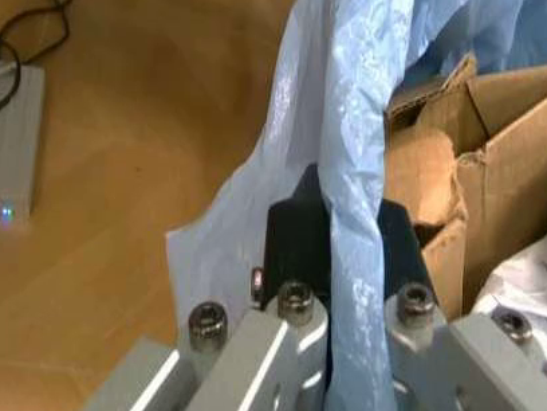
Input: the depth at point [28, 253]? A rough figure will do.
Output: approximately 85 cm
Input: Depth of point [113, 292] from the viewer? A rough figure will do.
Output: approximately 89 cm
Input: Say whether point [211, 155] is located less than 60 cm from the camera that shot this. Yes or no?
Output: no
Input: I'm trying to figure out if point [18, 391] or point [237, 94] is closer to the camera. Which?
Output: point [18, 391]
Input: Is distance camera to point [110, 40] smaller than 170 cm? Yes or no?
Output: yes
